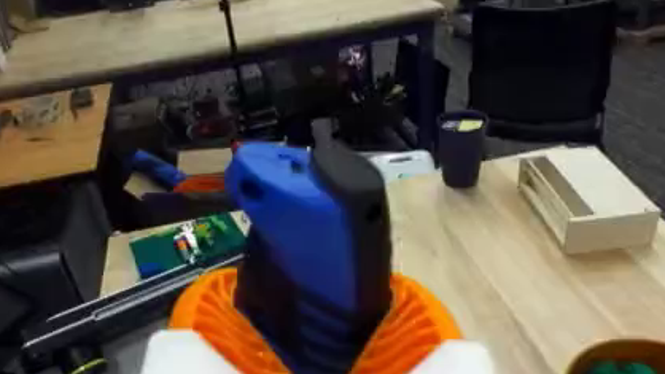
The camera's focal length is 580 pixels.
the dark chair @ column 540, row 66 width (real): 0.45 m
lens-to-dark chair @ column 540, row 66 distance: 1.99 m
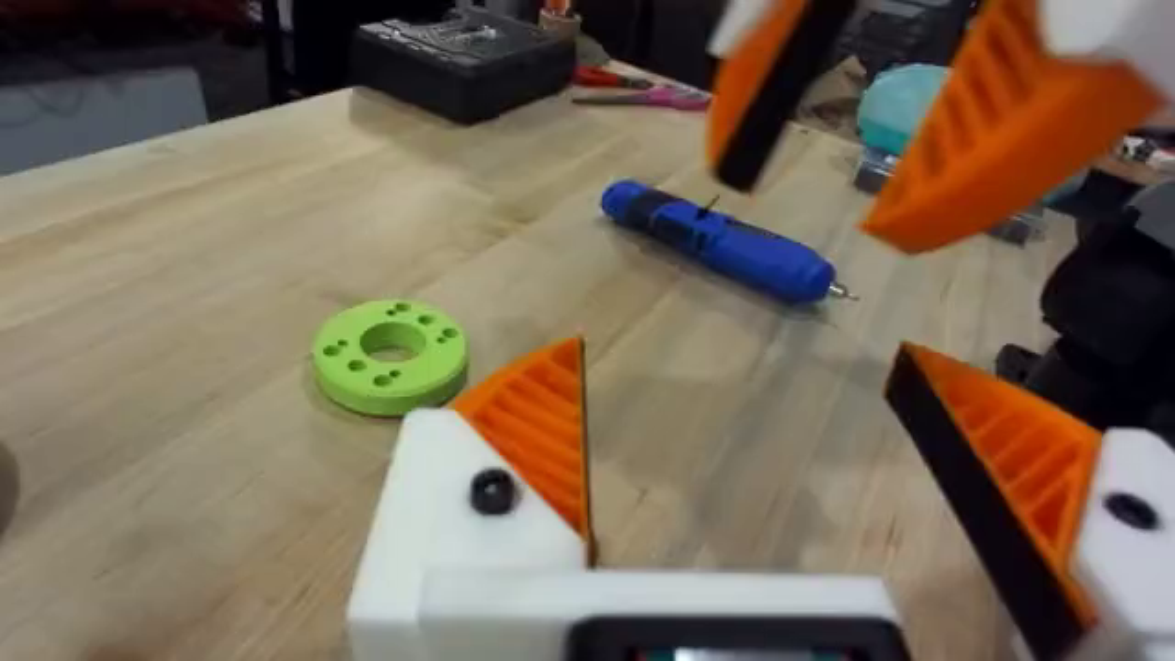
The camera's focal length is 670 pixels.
the screwdriver @ column 722, row 239 width (real): 0.05 m
lens-to-screwdriver @ column 722, row 239 distance: 0.54 m
